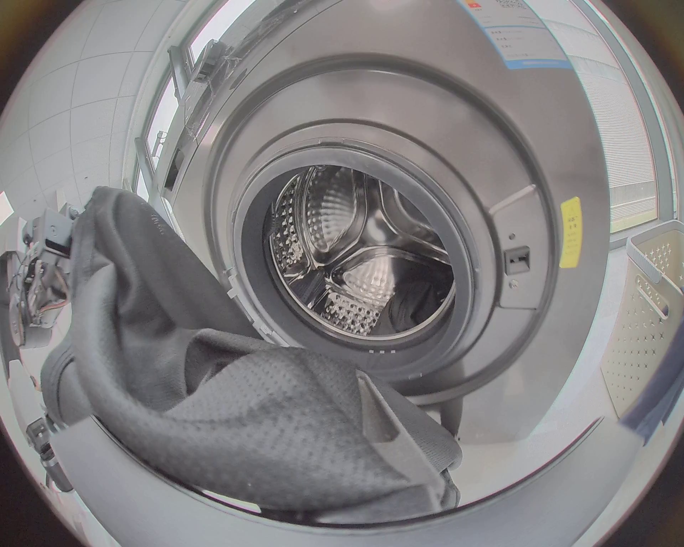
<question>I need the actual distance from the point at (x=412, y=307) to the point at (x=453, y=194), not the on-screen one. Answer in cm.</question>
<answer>about 28.0cm</answer>
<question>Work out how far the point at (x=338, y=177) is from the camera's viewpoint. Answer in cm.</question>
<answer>about 44.7cm</answer>
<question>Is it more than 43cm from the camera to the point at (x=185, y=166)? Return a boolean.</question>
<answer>false</answer>
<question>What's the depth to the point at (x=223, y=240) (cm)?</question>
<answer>about 26.4cm</answer>
